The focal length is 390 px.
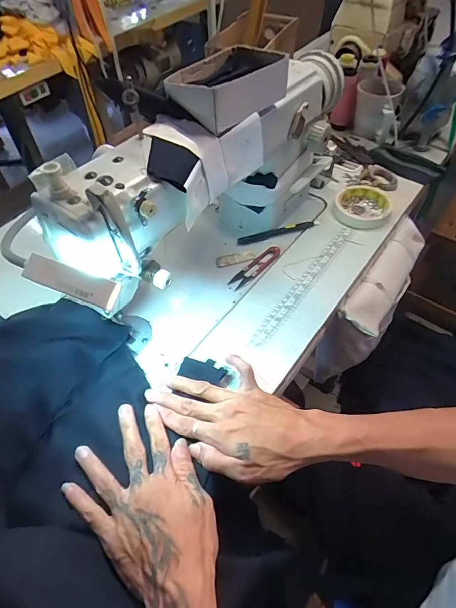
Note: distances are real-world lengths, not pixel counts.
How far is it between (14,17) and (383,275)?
1.375 metres

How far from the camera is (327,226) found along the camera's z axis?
0.644 meters

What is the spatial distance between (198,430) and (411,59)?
1187 mm

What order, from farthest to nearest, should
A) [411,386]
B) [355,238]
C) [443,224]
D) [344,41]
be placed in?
[443,224], [344,41], [411,386], [355,238]

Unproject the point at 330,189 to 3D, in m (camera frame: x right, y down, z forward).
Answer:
(0.189, -0.210, 0.718)

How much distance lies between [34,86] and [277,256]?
40.81 inches

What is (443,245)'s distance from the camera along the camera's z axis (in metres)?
1.092

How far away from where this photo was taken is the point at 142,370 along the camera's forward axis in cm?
47.7

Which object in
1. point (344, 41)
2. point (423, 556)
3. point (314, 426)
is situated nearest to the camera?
point (314, 426)

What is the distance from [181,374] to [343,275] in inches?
11.09

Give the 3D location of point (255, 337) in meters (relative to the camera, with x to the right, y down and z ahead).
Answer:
(0.042, 0.051, 0.588)

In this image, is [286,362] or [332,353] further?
[332,353]

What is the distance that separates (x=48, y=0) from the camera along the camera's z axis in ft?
4.037

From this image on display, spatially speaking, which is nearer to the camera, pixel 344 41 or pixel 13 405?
pixel 13 405

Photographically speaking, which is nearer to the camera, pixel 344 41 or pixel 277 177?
pixel 277 177

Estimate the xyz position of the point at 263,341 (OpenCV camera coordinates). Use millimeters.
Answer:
(53, 57, 588)

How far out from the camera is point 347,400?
0.712 m

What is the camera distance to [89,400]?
44.8 cm

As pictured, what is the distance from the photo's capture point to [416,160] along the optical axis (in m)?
0.718

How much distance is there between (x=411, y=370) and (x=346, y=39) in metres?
0.788

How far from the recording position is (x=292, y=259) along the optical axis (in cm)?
59.8

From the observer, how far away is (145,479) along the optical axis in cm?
37.5

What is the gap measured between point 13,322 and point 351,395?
1.842 feet
